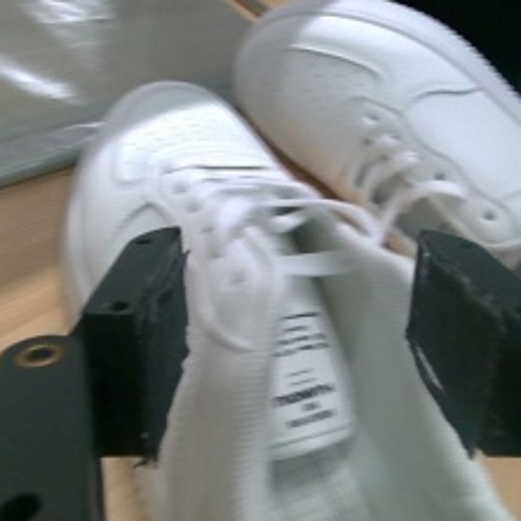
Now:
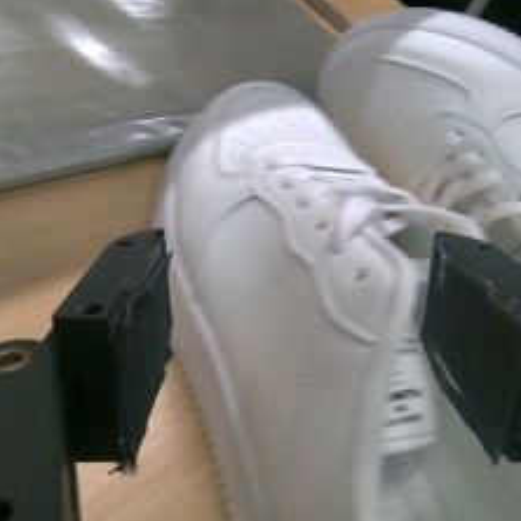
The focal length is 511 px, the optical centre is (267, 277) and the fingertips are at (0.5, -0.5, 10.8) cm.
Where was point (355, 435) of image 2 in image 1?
[234, 447]
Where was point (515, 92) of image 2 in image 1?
[423, 71]
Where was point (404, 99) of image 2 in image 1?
[317, 87]
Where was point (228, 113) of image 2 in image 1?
[129, 118]
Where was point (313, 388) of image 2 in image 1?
[198, 400]
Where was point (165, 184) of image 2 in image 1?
[70, 197]
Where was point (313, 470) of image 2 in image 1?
[202, 486]
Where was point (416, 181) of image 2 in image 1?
[337, 169]
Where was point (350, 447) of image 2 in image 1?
[230, 459]
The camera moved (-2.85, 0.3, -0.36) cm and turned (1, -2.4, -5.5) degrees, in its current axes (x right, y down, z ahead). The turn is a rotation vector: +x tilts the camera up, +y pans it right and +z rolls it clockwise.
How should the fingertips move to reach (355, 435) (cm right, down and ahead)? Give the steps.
Match in image 1: (234, 447)
Lens distortion: small
With the camera's turn undone = (234, 447) rotated by (-1, 2.4, 5.5) degrees = (239, 454)
Shift in x = 239 - 355 = -116 px
Pixels from centre = 239 - 267 = -28 px
Depth = (focal length * move right - pixels from centre * move ahead) / shift = (511 * (-2.85) - (-28) * (-0.36)) / (-116) = (-1456.35 - 10.08) / (-116) = -1466.43 / (-116) = 12.6 cm
Right of the camera = (x - centre x) * depth / focal length = (355 - 267) * 12.6 / 511 = 2.2 cm
Down from the camera = (y - centre y) * depth / focal length = (435 - 277) * 12.6 / 511 = 3.9 cm
From the fingertips = (right, down, depth) - fingertips = (2.2, 3.9, 12.6) - (0.5, -0.5, 10.8) = (1.7, 4.4, 1.8) cm
If I closed now, would that point be between the fingertips? no
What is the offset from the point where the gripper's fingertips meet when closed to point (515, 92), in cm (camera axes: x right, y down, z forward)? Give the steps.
Match in image 1: (423, 71)
Lens distortion: small
With the camera's turn undone = (423, 71) rotated by (-1, 2.4, 5.5) degrees = (464, 95)
Shift in x = 464 - 515 = -51 px
Pixels from centre = 464 - 267 = 197 px
Depth = (focal length * move right - pixels from centre * move ahead) / shift = (511 * (-2.85) - 197 * (-0.36)) / (-51) = (-1456.35 - (-70.92)) / (-51) = -1385.43 / (-51) = 27.2 cm
Right of the camera = (x - centre x) * depth / focal length = (515 - 267) * 27.2 / 511 = 13.2 cm
Down from the camera = (y - centre y) * depth / focal length = (92 - 277) * 27.2 / 511 = -9.8 cm
From the fingertips = (right, down, depth) - fingertips = (13.2, -9.8, 27.2) - (0.5, -0.5, 10.8) = (12.7, -9.3, 16.4) cm
If I closed now, would that point be between the fingertips? no
